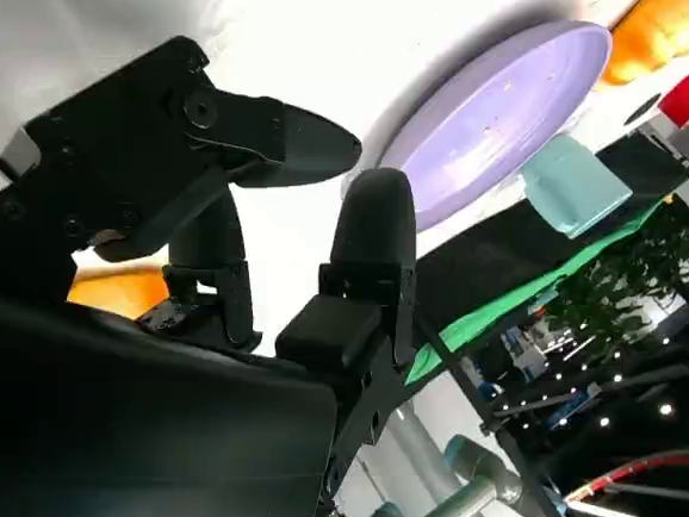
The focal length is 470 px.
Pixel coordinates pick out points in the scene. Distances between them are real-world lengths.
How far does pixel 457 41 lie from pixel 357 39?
69 mm

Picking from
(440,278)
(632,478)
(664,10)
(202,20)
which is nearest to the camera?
(202,20)

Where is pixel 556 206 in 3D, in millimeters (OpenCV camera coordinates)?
(223, -55, 493)

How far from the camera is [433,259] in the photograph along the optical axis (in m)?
0.977

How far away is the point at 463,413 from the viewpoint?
72.10 inches

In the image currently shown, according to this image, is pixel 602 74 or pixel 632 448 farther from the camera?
pixel 632 448

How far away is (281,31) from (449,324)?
82.3 cm

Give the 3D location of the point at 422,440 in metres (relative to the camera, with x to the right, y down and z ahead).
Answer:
(0.296, 0.693, 1.754)

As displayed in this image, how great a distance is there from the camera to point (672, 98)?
0.671m

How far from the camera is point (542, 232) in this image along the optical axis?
97.3 centimetres

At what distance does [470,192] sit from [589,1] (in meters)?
0.170

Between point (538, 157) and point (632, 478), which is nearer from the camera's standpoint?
point (538, 157)

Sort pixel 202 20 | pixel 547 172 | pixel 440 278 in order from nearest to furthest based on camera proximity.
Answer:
pixel 202 20
pixel 547 172
pixel 440 278

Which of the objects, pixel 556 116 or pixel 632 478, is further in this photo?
pixel 632 478

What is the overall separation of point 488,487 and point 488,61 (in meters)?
1.328

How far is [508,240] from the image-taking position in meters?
0.980

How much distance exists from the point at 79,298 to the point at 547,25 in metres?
0.273

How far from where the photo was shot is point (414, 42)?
219 millimetres

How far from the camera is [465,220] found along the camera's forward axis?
1.978 ft

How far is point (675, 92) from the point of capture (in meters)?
0.664

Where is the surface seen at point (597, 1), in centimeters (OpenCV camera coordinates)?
(16.0, -16.2, 29.7)

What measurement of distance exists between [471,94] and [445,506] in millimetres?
1276

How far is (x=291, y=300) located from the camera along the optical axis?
1.489 feet
